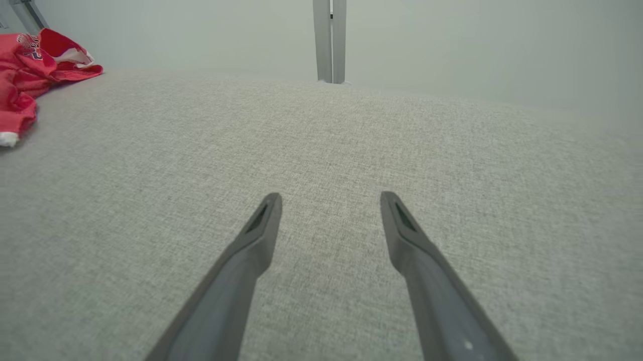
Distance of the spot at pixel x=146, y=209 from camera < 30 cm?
yes
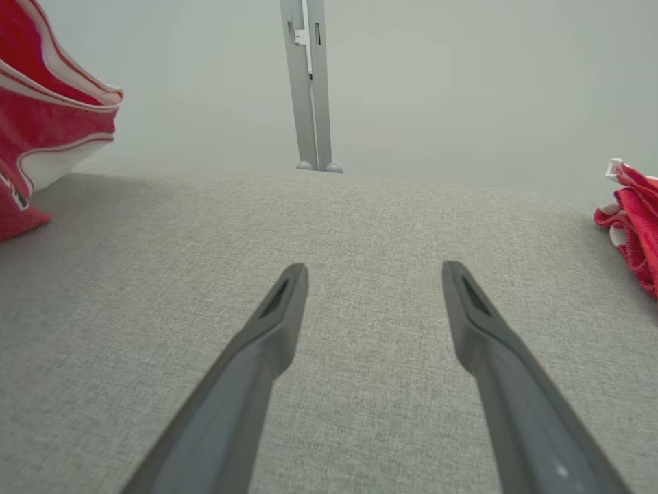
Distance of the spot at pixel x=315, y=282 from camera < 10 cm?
no
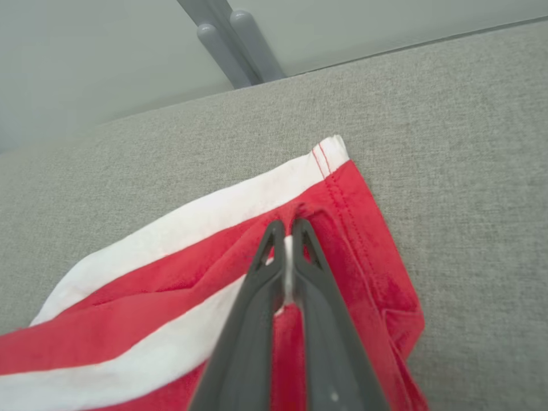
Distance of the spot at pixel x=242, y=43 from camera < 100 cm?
yes
